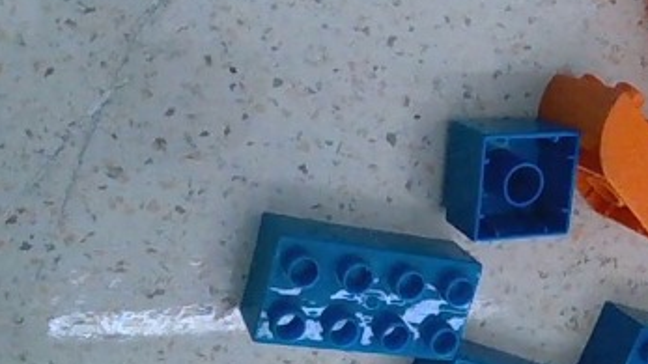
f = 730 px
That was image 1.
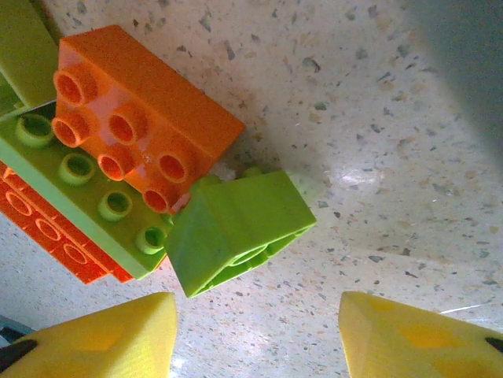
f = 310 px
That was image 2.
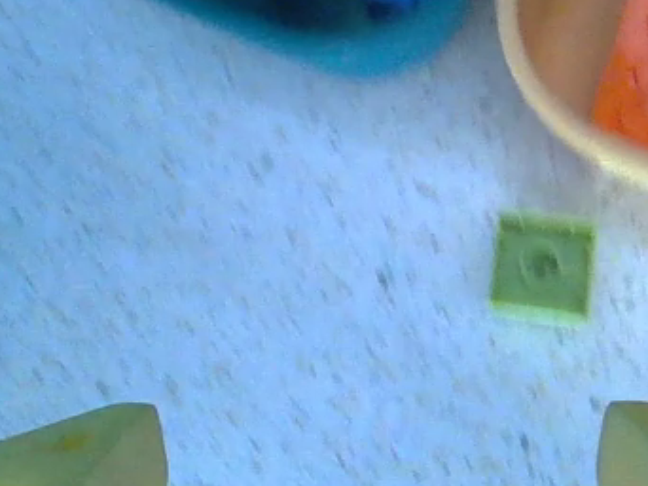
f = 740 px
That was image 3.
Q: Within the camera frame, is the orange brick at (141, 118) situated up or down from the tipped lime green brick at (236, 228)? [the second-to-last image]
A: up
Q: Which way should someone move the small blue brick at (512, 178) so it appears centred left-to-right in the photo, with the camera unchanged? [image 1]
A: left
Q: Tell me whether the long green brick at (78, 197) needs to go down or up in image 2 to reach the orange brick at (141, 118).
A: up
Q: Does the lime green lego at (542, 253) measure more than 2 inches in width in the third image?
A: nope
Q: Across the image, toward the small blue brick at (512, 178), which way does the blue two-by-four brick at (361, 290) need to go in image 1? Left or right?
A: right
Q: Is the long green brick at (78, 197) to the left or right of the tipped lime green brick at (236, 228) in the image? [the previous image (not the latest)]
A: left
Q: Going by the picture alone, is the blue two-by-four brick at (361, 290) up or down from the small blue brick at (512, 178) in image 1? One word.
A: down
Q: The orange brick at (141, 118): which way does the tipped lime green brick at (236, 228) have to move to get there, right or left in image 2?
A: left
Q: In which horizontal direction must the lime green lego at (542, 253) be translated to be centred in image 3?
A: left
